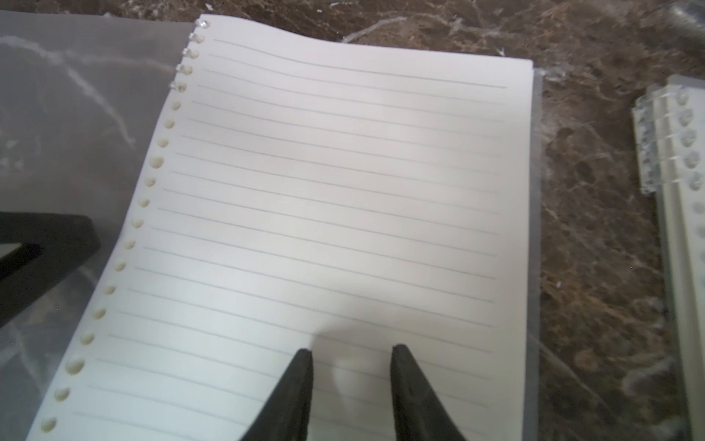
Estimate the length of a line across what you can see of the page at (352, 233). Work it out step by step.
Physical size ≈ 19.2 cm
Opposite edges: (123, 227), (527, 238)
Size in the image = √((527 − 123)² + (238 − 227)²) = 404 px
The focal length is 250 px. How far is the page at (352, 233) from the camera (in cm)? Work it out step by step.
Depth = focal length × physical size / size in the image = 250 × 19.2 / 404 = 11.9 cm
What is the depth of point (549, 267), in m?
0.107
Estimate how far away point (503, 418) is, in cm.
9.5
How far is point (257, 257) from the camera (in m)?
0.113
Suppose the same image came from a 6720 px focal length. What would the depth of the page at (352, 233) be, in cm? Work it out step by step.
Depth = focal length × physical size / size in the image = 6720 × 19.2 / 404 = 319.4 cm
